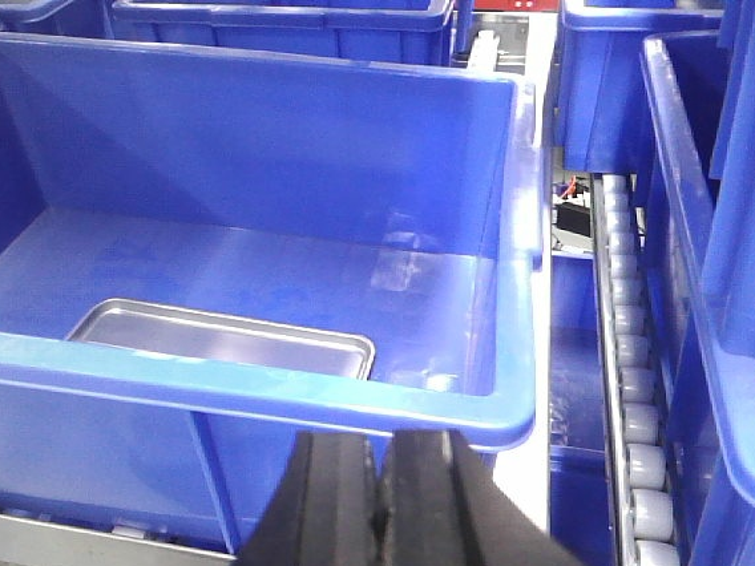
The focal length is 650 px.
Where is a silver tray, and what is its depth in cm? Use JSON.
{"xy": [212, 340], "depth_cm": 51.5}
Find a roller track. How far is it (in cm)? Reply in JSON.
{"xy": [637, 439], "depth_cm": 45.7}
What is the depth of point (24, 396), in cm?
30.7
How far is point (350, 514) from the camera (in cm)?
9.0
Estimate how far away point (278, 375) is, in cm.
27.4
